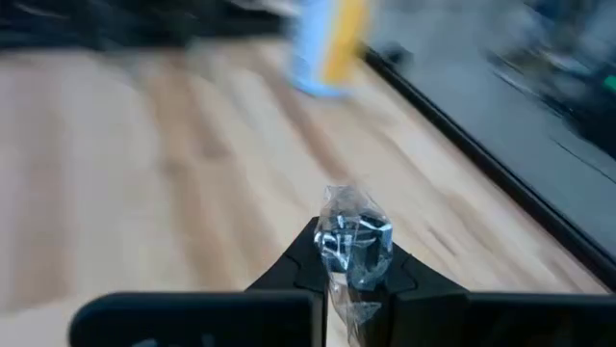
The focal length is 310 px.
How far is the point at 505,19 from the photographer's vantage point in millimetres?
3928

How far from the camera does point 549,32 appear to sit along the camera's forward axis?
3200mm

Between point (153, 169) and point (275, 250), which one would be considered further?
point (153, 169)

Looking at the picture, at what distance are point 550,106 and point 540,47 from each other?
1095 millimetres

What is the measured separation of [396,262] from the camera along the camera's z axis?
7.2cm

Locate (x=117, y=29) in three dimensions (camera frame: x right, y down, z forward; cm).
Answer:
(-30.2, -23.3, 49.5)

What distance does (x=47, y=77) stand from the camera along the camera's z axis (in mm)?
426

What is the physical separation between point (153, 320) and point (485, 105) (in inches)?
112.14

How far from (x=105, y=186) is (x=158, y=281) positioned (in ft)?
0.419

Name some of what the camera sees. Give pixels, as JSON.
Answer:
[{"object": "small clear-wrapped packet", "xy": [354, 241]}]

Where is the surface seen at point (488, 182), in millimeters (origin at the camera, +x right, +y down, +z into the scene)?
(250, 10, 431)

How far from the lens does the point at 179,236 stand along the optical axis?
11.83 inches

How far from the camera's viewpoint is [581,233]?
365 millimetres

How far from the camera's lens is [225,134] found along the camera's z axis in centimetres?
40.8

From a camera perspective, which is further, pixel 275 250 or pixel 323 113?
pixel 323 113

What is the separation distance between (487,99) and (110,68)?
2.729 m

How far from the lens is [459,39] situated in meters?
3.334

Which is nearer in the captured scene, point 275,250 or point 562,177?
point 275,250
